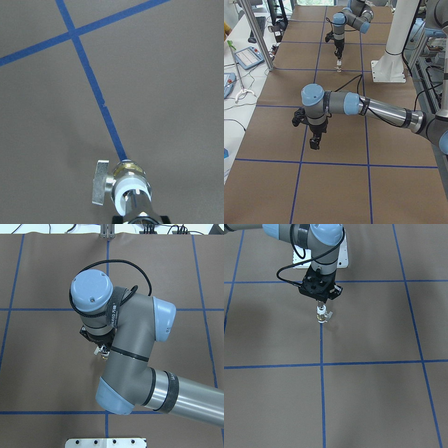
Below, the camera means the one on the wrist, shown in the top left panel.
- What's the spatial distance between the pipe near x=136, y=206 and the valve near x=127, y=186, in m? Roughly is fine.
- roughly 0.04m
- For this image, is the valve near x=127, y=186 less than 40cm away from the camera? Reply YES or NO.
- YES
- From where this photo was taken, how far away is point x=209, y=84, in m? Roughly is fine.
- I'd estimate 0.29m.
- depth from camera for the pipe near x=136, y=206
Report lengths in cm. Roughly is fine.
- That's 16cm.
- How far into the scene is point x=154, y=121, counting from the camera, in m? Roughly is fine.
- It's roughly 0.29m from the lens.
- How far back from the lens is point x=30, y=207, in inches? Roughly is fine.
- Estimated at 11in.
